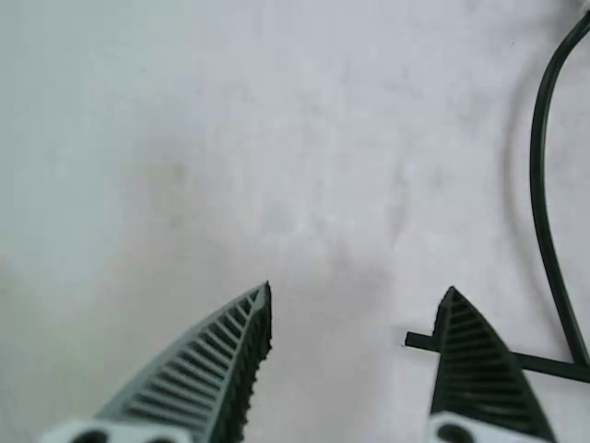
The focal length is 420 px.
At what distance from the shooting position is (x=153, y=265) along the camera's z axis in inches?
6.31

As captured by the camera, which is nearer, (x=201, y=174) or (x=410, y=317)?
(x=410, y=317)

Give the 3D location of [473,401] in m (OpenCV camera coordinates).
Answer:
(0.038, 0.037, 0.085)

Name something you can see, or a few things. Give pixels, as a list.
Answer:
- black cord (540, 184)

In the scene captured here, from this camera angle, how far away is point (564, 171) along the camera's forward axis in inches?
5.22

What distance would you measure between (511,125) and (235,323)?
0.355 ft

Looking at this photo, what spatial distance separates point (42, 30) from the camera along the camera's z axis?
0.190 m

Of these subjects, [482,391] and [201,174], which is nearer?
[482,391]

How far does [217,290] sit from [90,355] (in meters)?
0.056

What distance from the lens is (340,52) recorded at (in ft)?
0.510

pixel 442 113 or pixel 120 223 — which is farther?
pixel 120 223

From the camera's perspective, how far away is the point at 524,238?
0.435 feet

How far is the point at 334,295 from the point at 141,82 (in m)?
0.116

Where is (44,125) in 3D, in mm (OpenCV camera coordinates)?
(-104, -39, 182)

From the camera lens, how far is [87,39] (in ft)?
0.602

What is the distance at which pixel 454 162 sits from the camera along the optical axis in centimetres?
14.1

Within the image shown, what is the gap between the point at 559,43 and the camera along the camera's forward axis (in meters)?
0.138
